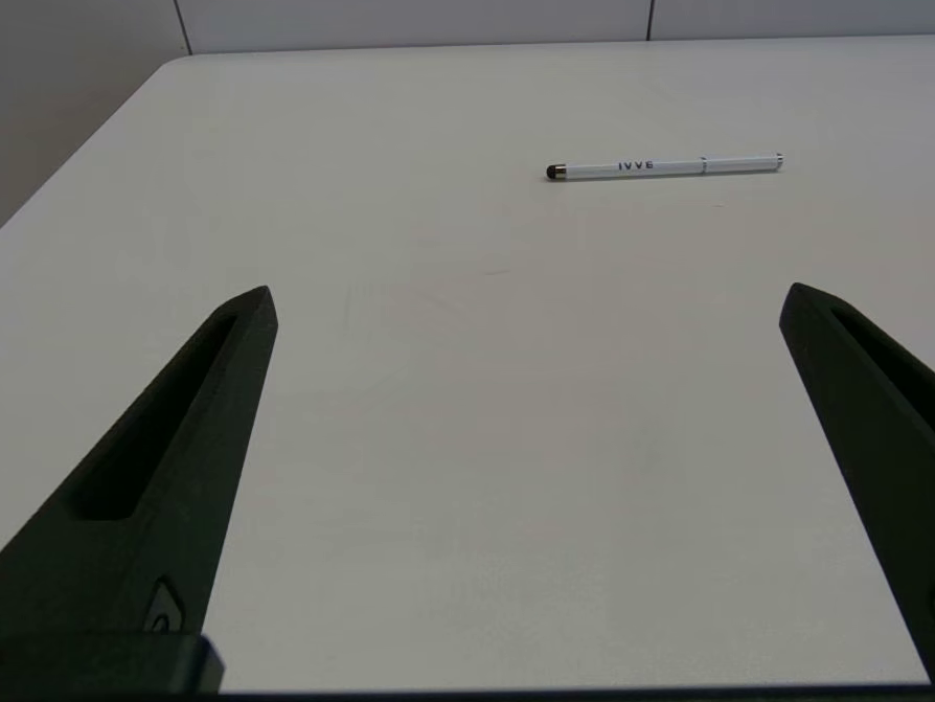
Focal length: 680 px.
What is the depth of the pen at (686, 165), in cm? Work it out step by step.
Real size ≈ 14.3 cm
Edge pixels: (546, 173), (782, 161)
Apparent size = √((782 − 546)² + (173 − 161)²) = 236 px
Depth = focal length × real size ÷ apparent size = 680 × 14.3 ÷ 236 = 41.2 cm
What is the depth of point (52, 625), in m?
0.06
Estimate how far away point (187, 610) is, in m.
0.08
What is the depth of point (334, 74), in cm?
55.1
